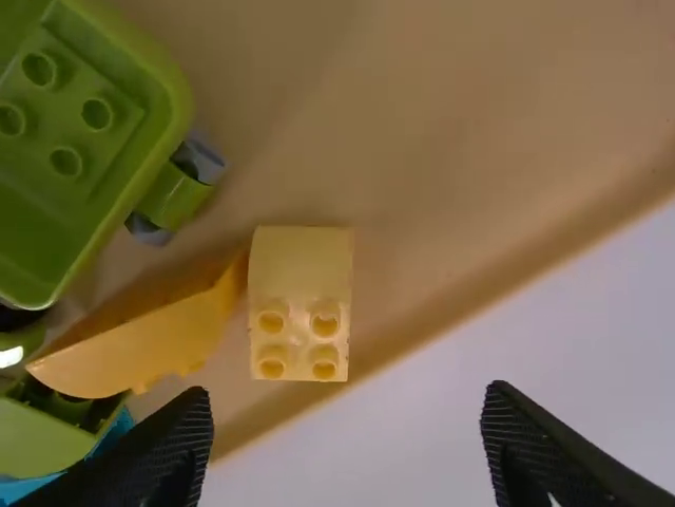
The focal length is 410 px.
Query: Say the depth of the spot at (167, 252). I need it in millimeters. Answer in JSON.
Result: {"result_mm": 143}
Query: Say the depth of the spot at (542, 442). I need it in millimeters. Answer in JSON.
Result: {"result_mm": 67}
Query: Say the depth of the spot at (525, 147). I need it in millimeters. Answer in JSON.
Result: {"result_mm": 131}
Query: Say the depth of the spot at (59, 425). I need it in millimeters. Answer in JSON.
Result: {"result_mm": 130}
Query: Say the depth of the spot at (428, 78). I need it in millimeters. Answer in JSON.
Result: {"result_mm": 125}
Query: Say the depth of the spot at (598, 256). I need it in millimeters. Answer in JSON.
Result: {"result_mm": 145}
